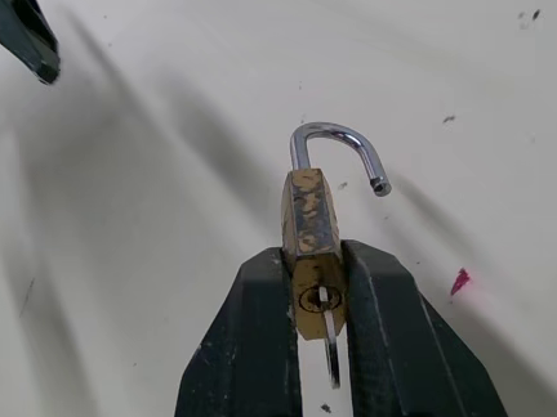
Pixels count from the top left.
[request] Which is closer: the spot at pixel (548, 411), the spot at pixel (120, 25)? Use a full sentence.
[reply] Out of the spot at pixel (548, 411) and the spot at pixel (120, 25), closest to the camera is the spot at pixel (548, 411).
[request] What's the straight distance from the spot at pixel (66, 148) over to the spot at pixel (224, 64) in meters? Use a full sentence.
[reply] The distance from the spot at pixel (66, 148) to the spot at pixel (224, 64) is 0.085 m.
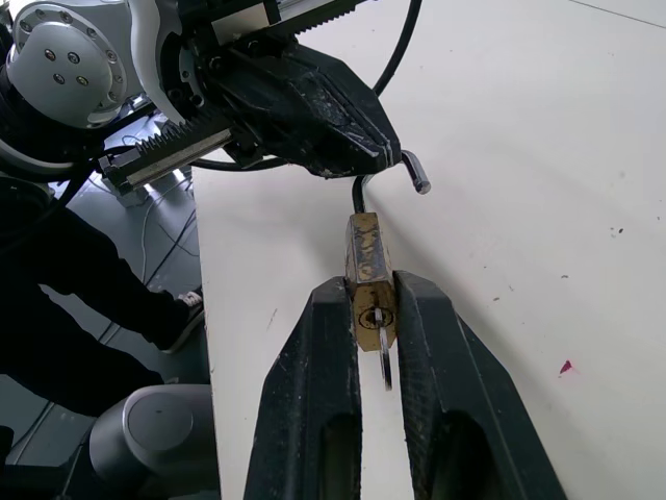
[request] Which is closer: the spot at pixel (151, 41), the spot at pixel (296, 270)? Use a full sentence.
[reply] Out of the spot at pixel (151, 41) and the spot at pixel (296, 270), closest to the camera is the spot at pixel (151, 41).
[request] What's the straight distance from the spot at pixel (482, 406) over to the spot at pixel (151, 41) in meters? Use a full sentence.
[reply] The distance from the spot at pixel (482, 406) to the spot at pixel (151, 41) is 0.147 m.
